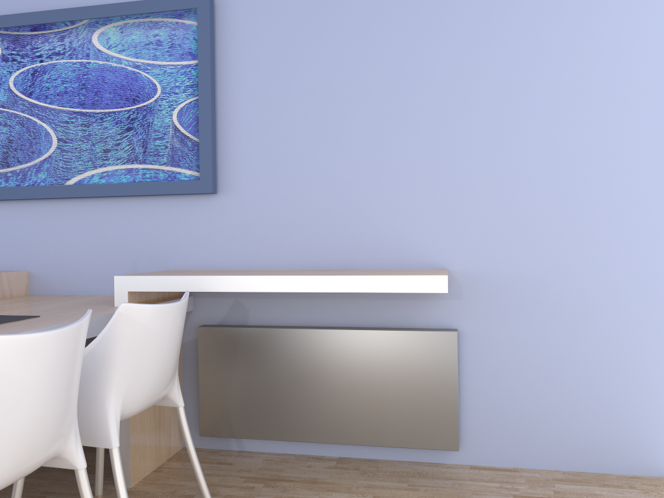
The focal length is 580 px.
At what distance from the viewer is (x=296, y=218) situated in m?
2.60

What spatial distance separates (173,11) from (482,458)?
241 cm

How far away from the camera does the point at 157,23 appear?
2652 mm

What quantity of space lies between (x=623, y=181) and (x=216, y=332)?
184 centimetres

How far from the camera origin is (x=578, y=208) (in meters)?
2.36

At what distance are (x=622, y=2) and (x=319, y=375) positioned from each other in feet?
6.51

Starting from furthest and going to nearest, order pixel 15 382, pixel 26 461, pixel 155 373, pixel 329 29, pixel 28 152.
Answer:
pixel 28 152 → pixel 329 29 → pixel 155 373 → pixel 26 461 → pixel 15 382

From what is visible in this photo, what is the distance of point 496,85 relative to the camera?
2.42 m

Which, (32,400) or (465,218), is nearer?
(32,400)

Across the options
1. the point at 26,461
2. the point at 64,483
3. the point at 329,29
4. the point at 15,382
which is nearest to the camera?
the point at 15,382

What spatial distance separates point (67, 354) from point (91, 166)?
1.59 m

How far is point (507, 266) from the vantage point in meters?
2.42

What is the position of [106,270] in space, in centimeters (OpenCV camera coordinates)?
(-110, 11, 280)

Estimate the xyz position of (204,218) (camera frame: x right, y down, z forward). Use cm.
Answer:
(-60, -14, 269)

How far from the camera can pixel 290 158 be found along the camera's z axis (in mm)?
2604

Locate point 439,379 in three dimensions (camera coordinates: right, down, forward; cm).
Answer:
(45, 55, 241)

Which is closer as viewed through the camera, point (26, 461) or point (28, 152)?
point (26, 461)

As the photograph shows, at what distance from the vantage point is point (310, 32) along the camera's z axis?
8.46 ft

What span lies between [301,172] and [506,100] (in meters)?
0.93

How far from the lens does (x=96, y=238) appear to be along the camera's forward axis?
9.21 ft

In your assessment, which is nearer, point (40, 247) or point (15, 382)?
point (15, 382)

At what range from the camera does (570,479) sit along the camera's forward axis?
230 cm

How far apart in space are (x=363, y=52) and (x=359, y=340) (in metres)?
1.26
